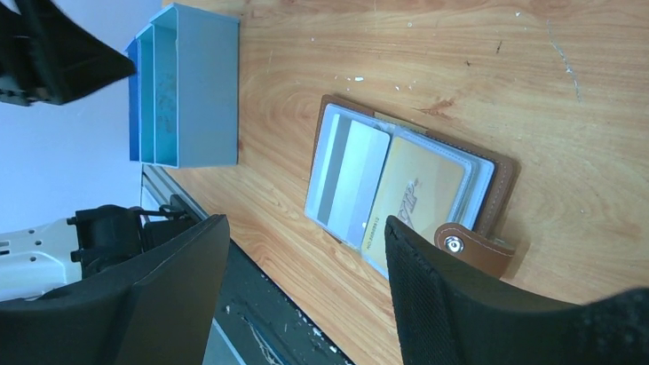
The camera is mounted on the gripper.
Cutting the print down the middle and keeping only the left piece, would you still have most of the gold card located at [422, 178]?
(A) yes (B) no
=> B
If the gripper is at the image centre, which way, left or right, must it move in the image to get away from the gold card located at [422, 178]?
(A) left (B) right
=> A
